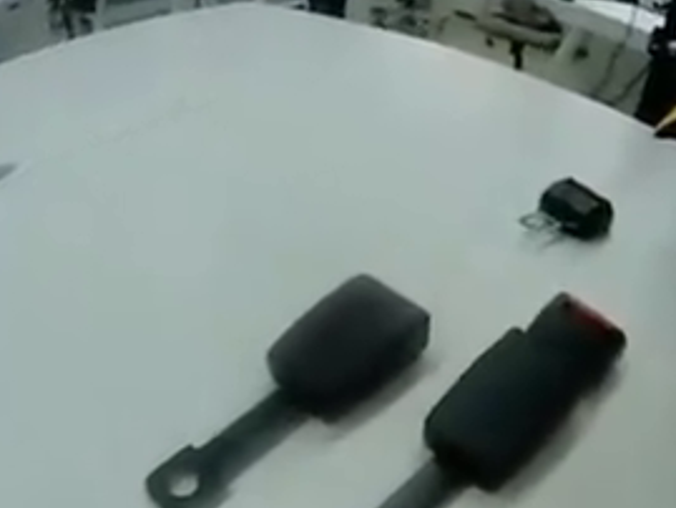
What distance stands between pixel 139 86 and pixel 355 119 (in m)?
0.264

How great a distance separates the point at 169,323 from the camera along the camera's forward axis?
0.913 ft

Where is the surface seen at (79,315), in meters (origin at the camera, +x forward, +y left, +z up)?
(0.273, 0.146, -0.032)

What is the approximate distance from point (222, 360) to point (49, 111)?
16.69 inches

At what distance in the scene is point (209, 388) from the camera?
0.809ft

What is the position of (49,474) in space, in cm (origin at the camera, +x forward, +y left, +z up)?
(19.7, 13.0, -9.4)

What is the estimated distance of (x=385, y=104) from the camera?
0.557 meters

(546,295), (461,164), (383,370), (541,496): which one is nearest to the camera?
(541,496)

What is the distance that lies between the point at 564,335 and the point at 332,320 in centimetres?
11.9

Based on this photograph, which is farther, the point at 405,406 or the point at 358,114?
the point at 358,114

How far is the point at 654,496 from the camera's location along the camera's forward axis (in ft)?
0.672

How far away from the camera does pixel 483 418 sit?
21.9 cm

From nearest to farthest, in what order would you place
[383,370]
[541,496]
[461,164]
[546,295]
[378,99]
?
1. [541,496]
2. [383,370]
3. [546,295]
4. [461,164]
5. [378,99]

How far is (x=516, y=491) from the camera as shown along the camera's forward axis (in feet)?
0.686

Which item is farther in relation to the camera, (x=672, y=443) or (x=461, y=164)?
(x=461, y=164)

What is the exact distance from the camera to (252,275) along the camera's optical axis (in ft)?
1.029

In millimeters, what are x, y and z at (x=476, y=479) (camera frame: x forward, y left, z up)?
(211, -60, -97)

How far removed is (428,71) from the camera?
68.4cm

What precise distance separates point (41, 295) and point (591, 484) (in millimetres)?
316

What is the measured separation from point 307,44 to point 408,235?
0.505 metres

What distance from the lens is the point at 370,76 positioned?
24.92 inches

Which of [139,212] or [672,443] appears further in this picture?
[139,212]

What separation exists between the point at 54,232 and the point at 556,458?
341 millimetres
